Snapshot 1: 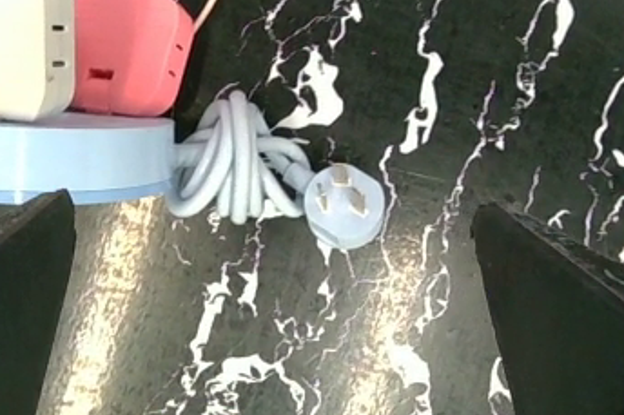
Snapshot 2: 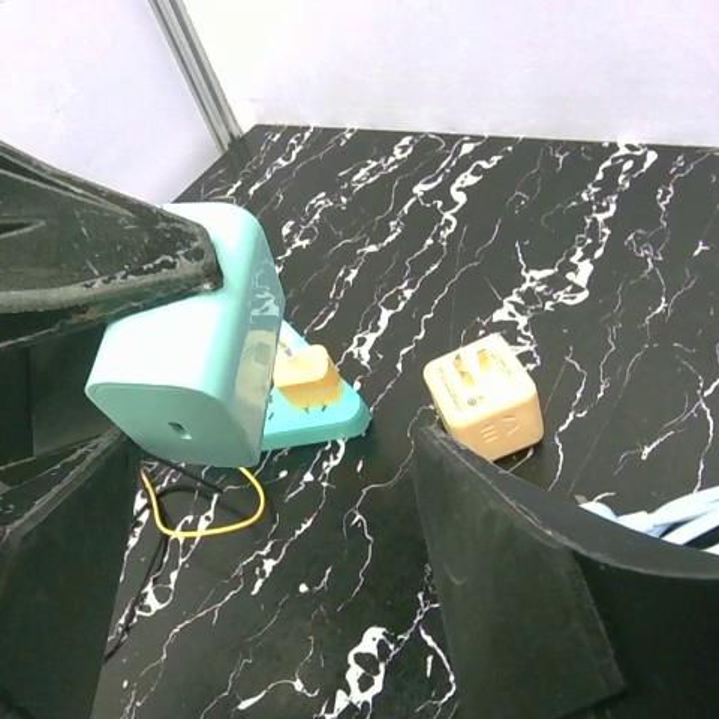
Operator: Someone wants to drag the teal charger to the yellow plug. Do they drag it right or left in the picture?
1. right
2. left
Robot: 1
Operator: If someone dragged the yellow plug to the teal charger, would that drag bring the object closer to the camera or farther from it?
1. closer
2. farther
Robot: 1
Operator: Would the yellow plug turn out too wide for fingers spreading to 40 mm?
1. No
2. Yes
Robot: 2
